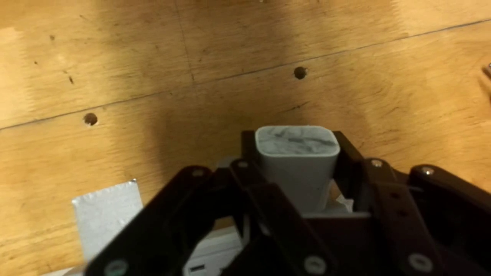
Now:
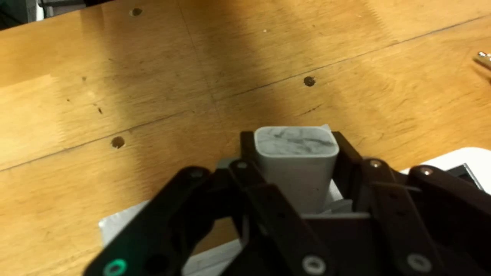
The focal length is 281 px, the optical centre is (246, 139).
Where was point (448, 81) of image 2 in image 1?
[446, 92]
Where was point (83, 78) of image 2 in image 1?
[51, 37]
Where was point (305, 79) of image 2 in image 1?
[296, 69]
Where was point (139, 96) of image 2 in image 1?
[114, 66]
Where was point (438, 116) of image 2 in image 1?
[424, 131]
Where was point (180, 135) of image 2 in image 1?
[155, 119]
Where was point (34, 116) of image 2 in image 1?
[1, 77]
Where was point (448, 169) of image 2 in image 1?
hidden
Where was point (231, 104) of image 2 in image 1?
[213, 90]
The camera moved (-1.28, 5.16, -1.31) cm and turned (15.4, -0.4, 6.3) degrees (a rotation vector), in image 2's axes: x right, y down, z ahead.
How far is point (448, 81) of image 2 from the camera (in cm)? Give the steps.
Same point in image 1: (446, 92)
Lens distortion: small
Without the rotation = (446, 92) rotated by (-15.4, 0.4, -6.3) degrees = (443, 146)
Parallax in y = 146 - 81 = 65 px
Pixels from centre = 146 - 139 = 7 px
Depth = (focal length · move down - pixels from centre · move ahead) / parallax = (281 · 5.16 - 7 · (-1.31)) / 65 = (1449.96 - (-9.17)) / 65 = 1459.13 / 65 = 22.4 cm
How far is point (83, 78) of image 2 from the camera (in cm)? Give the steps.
Same point in image 1: (51, 37)
Lens distortion: small
Without the rotation = (51, 37) rotated by (-15.4, 0.4, -6.3) degrees = (58, 137)
Parallax in y = 137 - 78 = 59 px
Pixels from centre = 137 - 139 = -2 px
Depth = (focal length · move down - pixels from centre · move ahead) / parallax = (281 · 5.16 - (-2) · (-1.31)) / 59 = (1449.96 - 2.62) / 59 = 1447.34 / 59 = 24.5 cm
